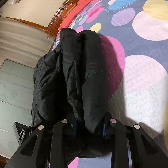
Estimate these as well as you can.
Estimate how far from the lens pixel (52,115) is. Report lengths in cm.
Roughly 11.5 cm.
How far does the camera sit from pixel (144,67) (cm)?
Roughly 7.5 cm.
How far away does the bedspread @ (146,84) sit from the point where this was shot (cm)?
Roughly 7.0 cm.
In terms of distance to the camera, which is greater: the jacket @ (75,77) or pixel (29,115)?
Pixel (29,115).
quick check: pixel (103,145) or pixel (92,40) closer to cam?
Pixel (103,145).
